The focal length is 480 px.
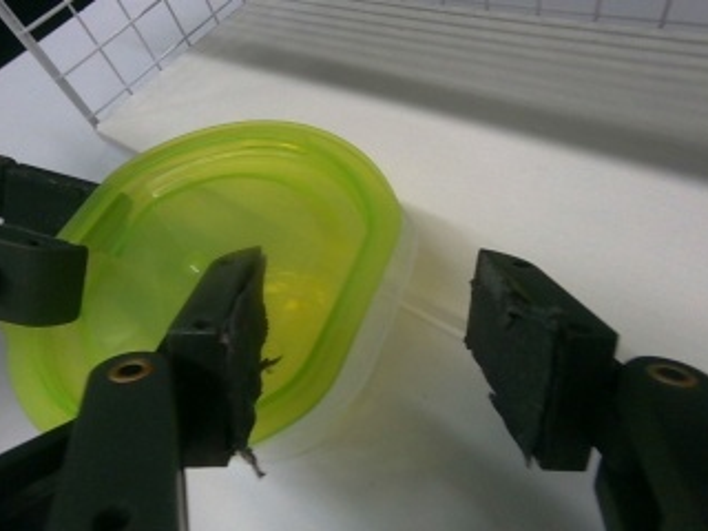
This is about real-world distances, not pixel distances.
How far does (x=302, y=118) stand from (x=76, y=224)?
0.123 metres

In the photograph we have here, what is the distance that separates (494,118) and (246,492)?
16.5cm

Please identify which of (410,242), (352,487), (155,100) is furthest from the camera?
(155,100)

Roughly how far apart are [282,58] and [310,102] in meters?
0.048

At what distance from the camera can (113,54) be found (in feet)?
1.138

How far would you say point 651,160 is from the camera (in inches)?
6.63

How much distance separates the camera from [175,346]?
6.9 cm

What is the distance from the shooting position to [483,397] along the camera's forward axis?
149mm

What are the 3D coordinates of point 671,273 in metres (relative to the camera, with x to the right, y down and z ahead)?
(0.091, 0.002, 0.145)

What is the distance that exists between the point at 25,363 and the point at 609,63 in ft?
0.743

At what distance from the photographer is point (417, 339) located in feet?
0.539

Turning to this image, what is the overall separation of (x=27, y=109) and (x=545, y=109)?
346 mm

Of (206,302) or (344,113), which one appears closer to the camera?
(206,302)

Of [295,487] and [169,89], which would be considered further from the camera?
[169,89]

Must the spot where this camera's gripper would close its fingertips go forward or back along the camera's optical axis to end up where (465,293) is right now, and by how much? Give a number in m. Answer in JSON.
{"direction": "forward", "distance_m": 0.043}

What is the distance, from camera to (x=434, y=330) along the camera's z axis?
0.540ft

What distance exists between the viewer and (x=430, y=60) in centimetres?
22.8

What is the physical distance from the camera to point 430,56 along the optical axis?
230 millimetres

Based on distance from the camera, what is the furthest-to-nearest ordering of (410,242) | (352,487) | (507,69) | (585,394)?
(507,69), (410,242), (352,487), (585,394)

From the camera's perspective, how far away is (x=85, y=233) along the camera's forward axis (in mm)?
130

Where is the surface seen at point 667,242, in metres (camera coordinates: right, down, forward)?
(0.093, -0.007, 0.150)

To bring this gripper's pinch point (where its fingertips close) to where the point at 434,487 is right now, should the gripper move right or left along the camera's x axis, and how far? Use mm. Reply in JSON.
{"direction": "right", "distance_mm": 22}

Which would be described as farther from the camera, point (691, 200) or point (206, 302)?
point (691, 200)

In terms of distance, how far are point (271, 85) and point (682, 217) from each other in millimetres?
190

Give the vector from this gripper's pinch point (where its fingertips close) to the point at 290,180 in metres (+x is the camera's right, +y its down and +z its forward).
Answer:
(-0.020, -0.032, 0.030)

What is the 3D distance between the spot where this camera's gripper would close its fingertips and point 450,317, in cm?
5.4

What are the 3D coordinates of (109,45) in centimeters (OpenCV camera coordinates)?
(-19.0, -17.2, 35.9)
